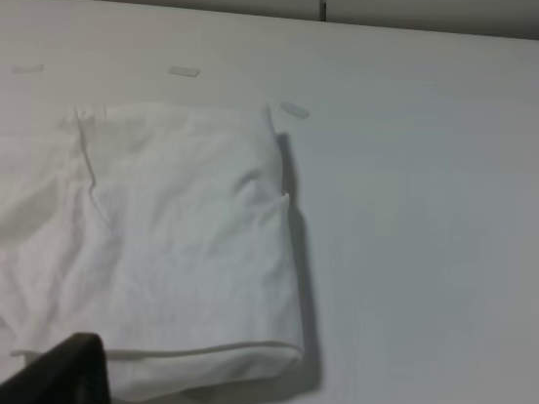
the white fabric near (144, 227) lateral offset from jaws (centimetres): 12.2 to the left
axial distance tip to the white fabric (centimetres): 28.9
